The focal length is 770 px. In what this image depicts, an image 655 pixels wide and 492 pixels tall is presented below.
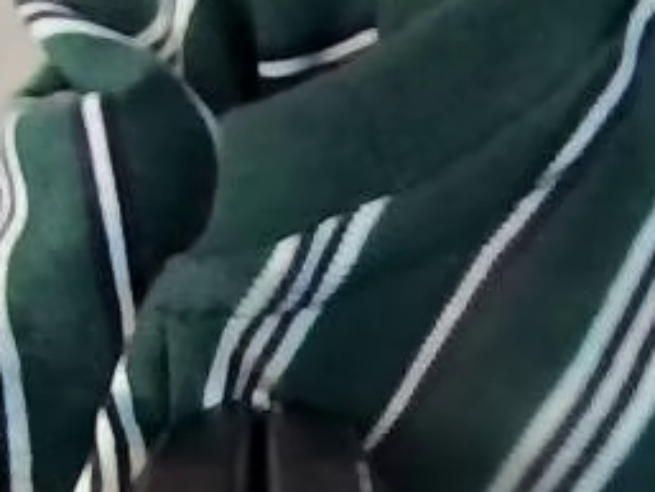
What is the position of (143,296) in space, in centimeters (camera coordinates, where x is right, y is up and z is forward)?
(-2.3, -0.6, 9.4)

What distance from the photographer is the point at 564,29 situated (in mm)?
110

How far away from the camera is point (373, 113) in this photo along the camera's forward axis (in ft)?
0.33

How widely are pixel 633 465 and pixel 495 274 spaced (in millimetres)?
27

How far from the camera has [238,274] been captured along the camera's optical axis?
92 mm

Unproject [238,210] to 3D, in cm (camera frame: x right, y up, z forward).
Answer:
(-1.1, 0.4, 9.5)

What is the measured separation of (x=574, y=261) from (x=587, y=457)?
0.02m

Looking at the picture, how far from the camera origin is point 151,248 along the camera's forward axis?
0.314 ft

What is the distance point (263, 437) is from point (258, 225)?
0.03 m

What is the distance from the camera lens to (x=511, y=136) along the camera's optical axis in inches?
4.11

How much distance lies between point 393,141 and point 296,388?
0.109 feet

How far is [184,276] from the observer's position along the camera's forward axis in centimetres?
9.2

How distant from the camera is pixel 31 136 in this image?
9.9cm

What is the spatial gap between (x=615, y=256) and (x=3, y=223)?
0.08 m

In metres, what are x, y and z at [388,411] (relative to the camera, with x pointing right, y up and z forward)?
(0.007, -0.020, 0.092)

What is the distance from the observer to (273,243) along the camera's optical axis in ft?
0.31

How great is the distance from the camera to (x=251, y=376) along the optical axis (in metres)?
0.09
